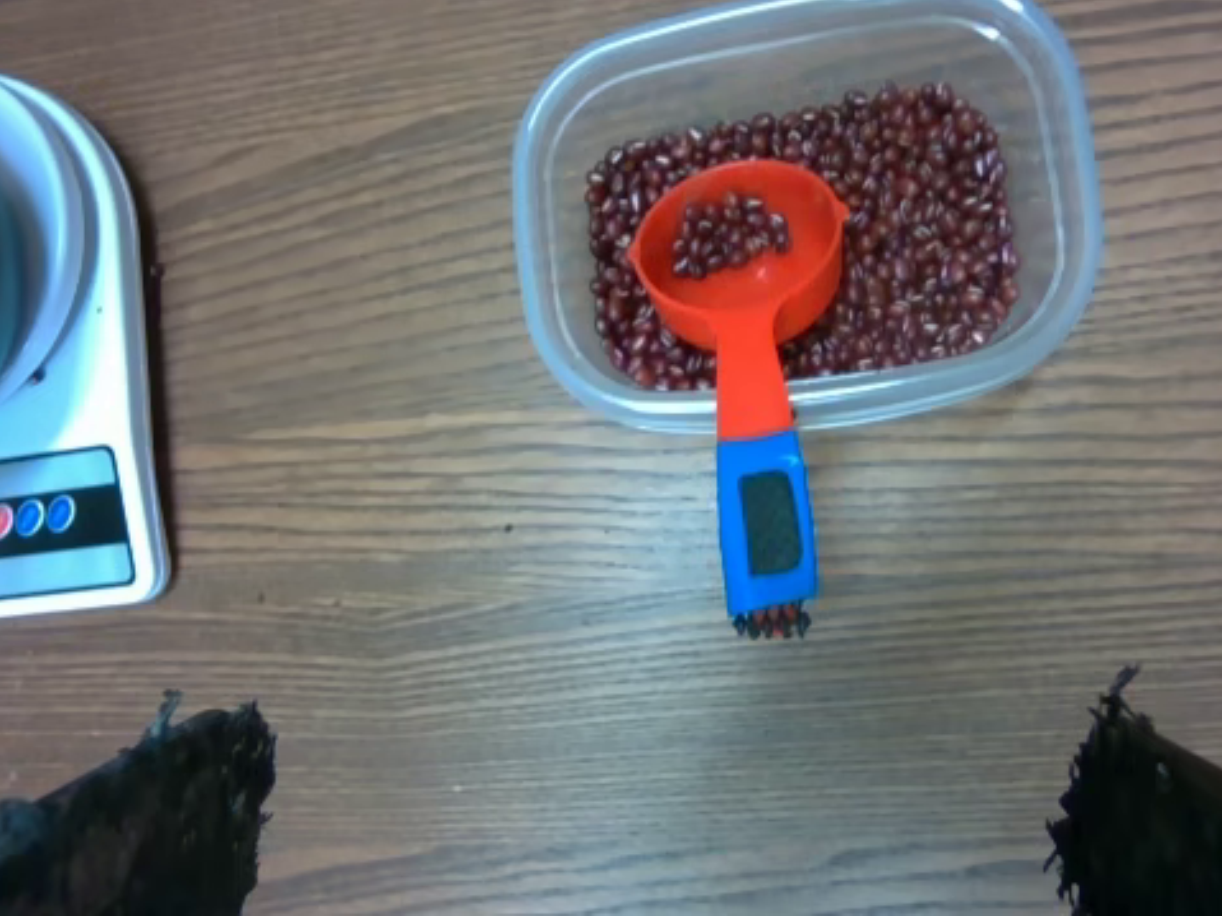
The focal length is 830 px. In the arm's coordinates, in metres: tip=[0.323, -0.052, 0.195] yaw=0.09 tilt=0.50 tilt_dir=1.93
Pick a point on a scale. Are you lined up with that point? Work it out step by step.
Scale: at (14, 516)
Going straight down, the gripper lands at: (742, 621)
Gap right in the picture ~ -0.296 m
Gap up in the picture ~ 0.018 m
Picture right, in the arm's axes = (cos(yaw), sin(yaw)) = (cos(0.09), sin(0.09)) = (0.996, 0.090)
Picture up, in the arm's axes = (-sin(yaw), cos(yaw)) = (-0.090, 0.996)
Move = gap right * picture right + gap up * picture up = -0.296 * (0.996, 0.090) + 0.018 * (-0.090, 0.996) = (-0.296, -0.009) m
New position = tip + move = (0.323, -0.052) + (-0.296, -0.009) = (0.027, -0.061) m
Distance to move = sqrt((-0.296)**2 + (-0.009)**2) = 0.296 m
Lined up (within 0.02 m)? 0.296 >= 0.02, so no
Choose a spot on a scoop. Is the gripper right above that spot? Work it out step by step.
Scoop: at (764, 544)
Going straight down, the gripper lands at: (742, 621)
Gap right in the picture ~ 0.005 m
Gap up in the picture ~ 0.018 m
Picture right, in the arm's axes = (cos(yaw), sin(yaw)) = (cos(0.09), sin(0.09)) = (0.996, 0.090)
Picture up, in the arm's axes = (-sin(yaw), cos(yaw)) = (-0.090, 0.996)
Move = gap right * picture right + gap up * picture up = 0.005 * (0.996, 0.090) + 0.018 * (-0.090, 0.996) = (0.003, 0.018) m
New position = tip + move = (0.323, -0.052) + (0.003, 0.018) = (0.326, -0.034) m
Distance to move = sqrt(0.003**2 + 0.018**2) = 0.018 m
Lined up (within 0.02 m)? 0.018 < 0.02, so yes
